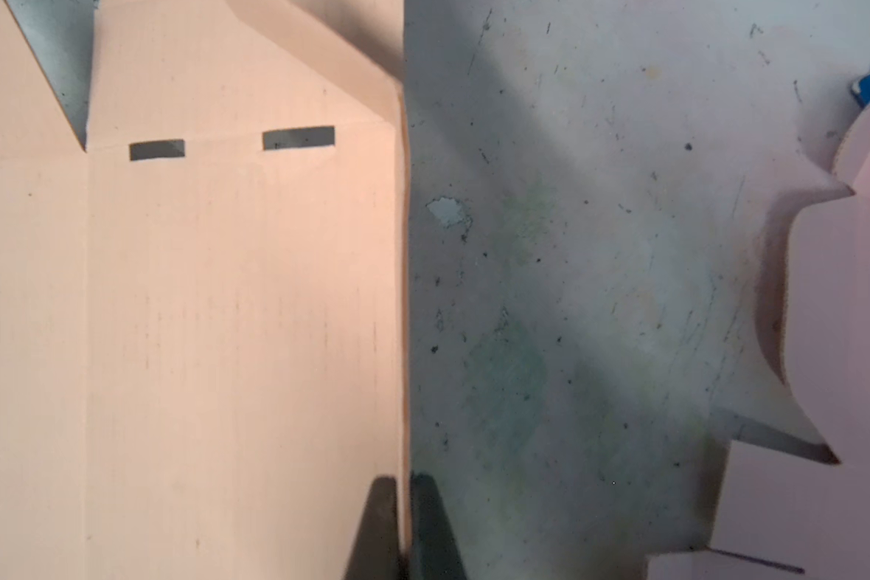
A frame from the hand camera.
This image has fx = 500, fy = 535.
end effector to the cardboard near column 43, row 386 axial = 1.8 in
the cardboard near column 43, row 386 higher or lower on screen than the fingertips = higher
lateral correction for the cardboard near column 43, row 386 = left 3.9 in
